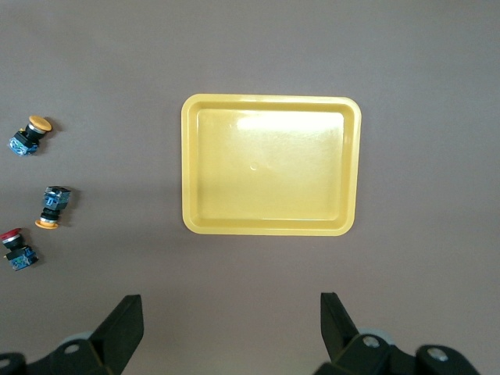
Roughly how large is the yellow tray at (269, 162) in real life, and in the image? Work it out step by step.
Actual span ~ 33.2 cm
Edges: (182, 163), (357, 167)
Span in the image = sqrt((357 - 182)**2 + (167 - 163)**2) = 175 px
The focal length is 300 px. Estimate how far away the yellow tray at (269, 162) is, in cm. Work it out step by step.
Depth = focal length * actual span / span in the image = 300 * 33.2 / 175 = 56.9 cm
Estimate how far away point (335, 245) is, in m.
0.616
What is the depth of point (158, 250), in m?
0.619
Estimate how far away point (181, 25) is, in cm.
55.9
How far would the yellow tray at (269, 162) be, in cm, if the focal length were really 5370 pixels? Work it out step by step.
Depth = focal length * actual span / span in the image = 5370 * 33.2 / 175 = 1018.8 cm
